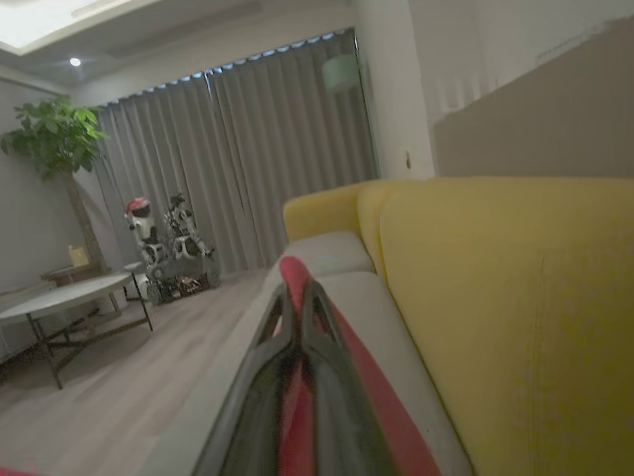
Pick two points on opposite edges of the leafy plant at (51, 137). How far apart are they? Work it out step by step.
Real span ≈ 60.7 cm
Opposite edges: (44, 99), (58, 172)
Span in the image = √((58 − 44)² + (172 − 99)²) = 74 px
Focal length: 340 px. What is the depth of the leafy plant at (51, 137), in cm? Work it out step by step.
Distance = focal length × real span / span in the image = 340 × 60.7 / 74 = 278.9 cm
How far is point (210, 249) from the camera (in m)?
3.43
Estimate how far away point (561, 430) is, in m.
0.33
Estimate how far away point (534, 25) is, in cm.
106.3
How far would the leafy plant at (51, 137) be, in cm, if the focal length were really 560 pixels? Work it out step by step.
Distance = focal length × real span / span in the image = 560 × 60.7 / 74 = 459.4 cm
